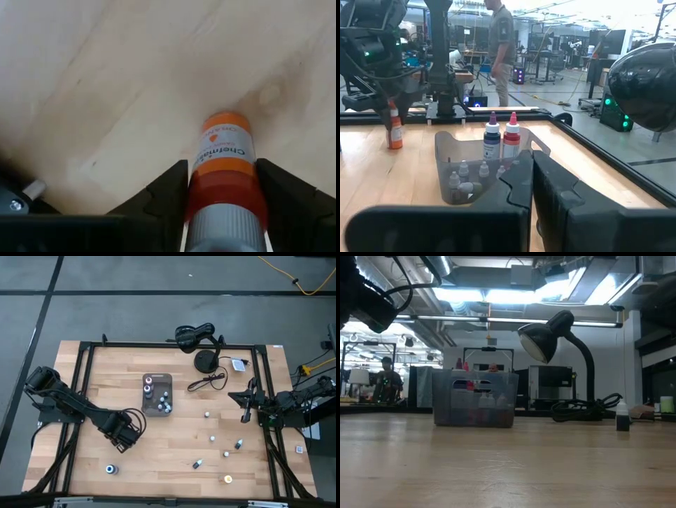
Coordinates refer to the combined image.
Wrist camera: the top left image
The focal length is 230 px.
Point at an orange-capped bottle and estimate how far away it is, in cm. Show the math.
Location: (223, 166)
Edge pixels: (189, 183), (258, 183)
Size in the image = 258 − 189 = 69 px
True size ≈ 2.7 cm
Distance = focal length × true size / size in the image = 230 × 2.7 / 69 = 9.0 cm
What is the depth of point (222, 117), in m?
0.137
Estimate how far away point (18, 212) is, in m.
0.183
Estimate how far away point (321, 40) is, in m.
0.125
